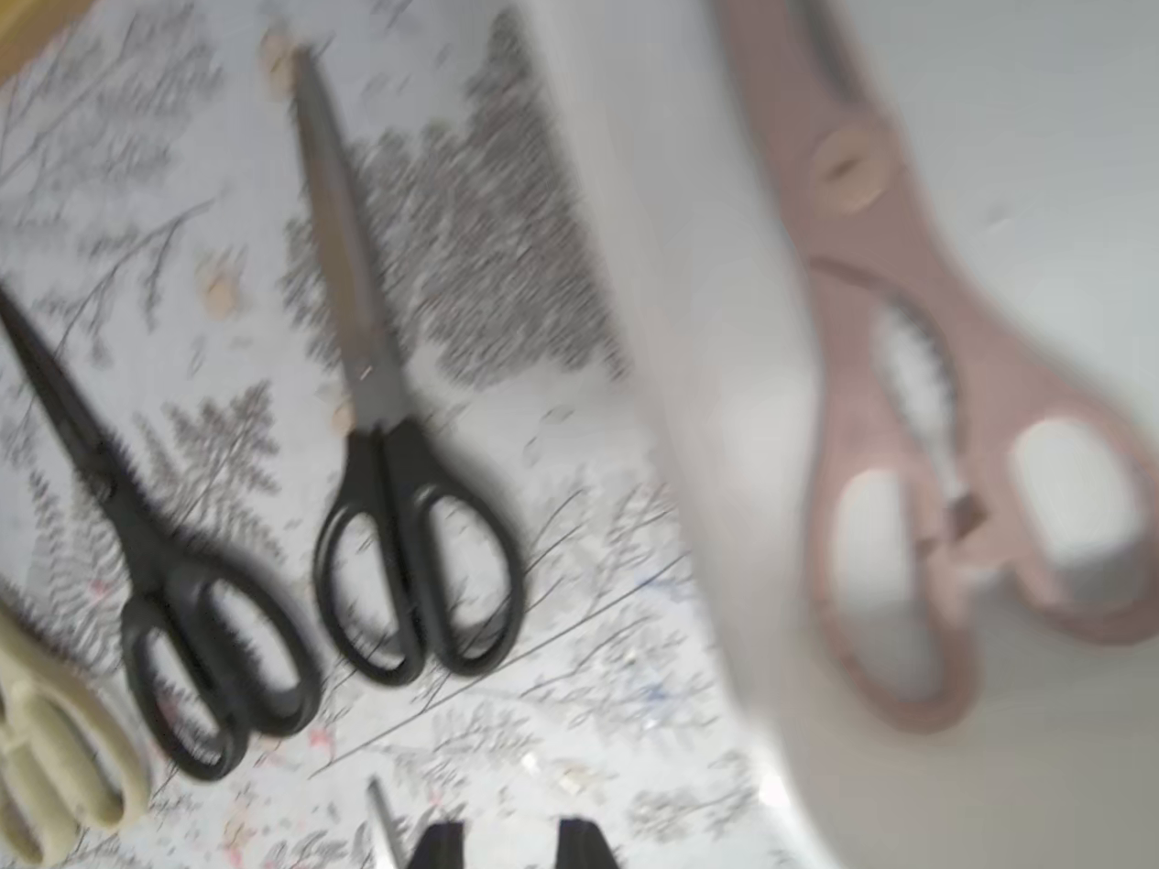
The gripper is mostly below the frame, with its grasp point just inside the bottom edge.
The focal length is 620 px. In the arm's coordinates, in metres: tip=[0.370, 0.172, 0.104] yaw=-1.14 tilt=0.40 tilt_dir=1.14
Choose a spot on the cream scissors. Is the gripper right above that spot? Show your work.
Cream scissors: pixel (37, 731)
Spot straight below the gripper: (593, 638)
Error right in the image ≈ -0.205 m
Error up in the image ≈ -0.052 m
Image right, in the arm's axes = (cos(yaw), sin(yaw)) = (cos(-1.14), sin(-1.14)) = (0.418, -0.909)
Image up, in the arm's axes = (-sin(yaw), cos(yaw)) = (0.909, 0.418)
Move = error right × image right + error up × image up = -0.205 × (0.418, -0.909) + (-0.052) × (0.909, 0.418) = (-0.133, 0.165) m
Target = tip + move = (0.370, 0.172) + (-0.133, 0.165) = (0.237, 0.337) m
Distance to move = √((-0.133)² + 0.165²) = 0.212 m
Lined up (within 0.02 m)? 0.212 ≥ 0.02, so no
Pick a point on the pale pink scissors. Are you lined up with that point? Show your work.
Pale pink scissors: pixel (831, 147)
Spot straight below the gripper: (593, 638)
Error right in the image ≈ 0.050 m
Error up in the image ≈ 0.117 m
Image right, in the arm's axes = (cos(yaw), sin(yaw)) = (cos(-1.14), sin(-1.14)) = (0.418, -0.909)
Image up, in the arm's axes = (-sin(yaw), cos(yaw)) = (0.909, 0.418)
Move = error right × image right + error up × image up = 0.050 × (0.418, -0.909) + 0.117 × (0.909, 0.418) = (0.127, 0.003) m
Target = tip + move = (0.370, 0.172) + (0.127, 0.003) = (0.497, 0.175) m
Distance to move = √(0.127² + 0.003²) = 0.127 m
Lined up (within 0.02 m)? 0.127 ≥ 0.02, so no
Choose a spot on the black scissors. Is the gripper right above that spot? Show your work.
Black scissors: pixel (171, 609)
Spot straight below the gripper: (593, 638)
Error right in the image ≈ -0.140 m
Error up in the image ≈ -0.001 m
Image right, in the arm's axes = (cos(yaw), sin(yaw)) = (cos(-1.14), sin(-1.14)) = (0.418, -0.909)
Image up, in the arm's axes = (-sin(yaw), cos(yaw)) = (0.909, 0.418)
Move = error right × image right + error up × image up = -0.140 × (0.418, -0.909) + (-0.001) × (0.909, 0.418) = (-0.059, 0.127) m
Target = tip + move = (0.370, 0.172) + (-0.059, 0.127) = (0.311, 0.299) m
Distance to move = √((-0.059)² + 0.127²) = 0.140 m
Lined up (within 0.02 m)? 0.140 ≥ 0.02, so no
